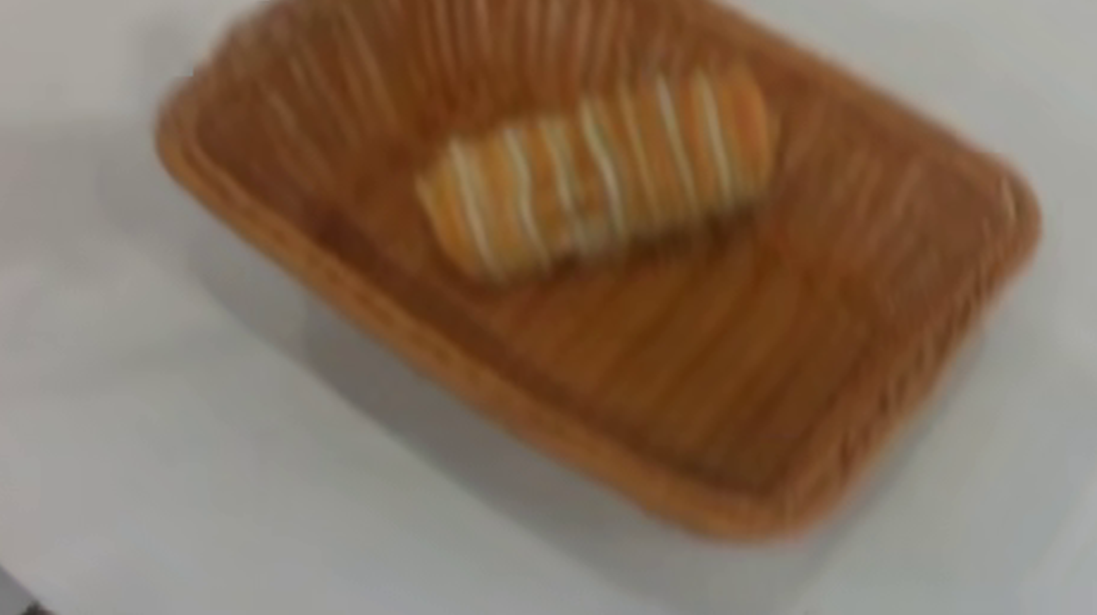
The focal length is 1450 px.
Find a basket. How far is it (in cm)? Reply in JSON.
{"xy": [723, 373], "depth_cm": 58.9}
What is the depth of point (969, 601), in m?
0.57
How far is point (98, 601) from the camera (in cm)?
54.5
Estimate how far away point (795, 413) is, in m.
0.58
